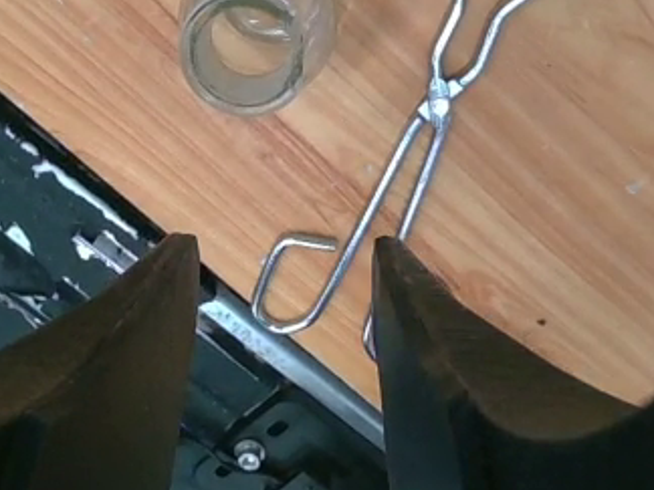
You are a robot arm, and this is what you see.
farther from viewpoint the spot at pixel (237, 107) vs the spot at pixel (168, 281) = The spot at pixel (237, 107).
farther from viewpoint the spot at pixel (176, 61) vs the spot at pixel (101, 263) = The spot at pixel (101, 263).
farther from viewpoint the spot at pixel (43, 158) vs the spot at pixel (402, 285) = The spot at pixel (43, 158).
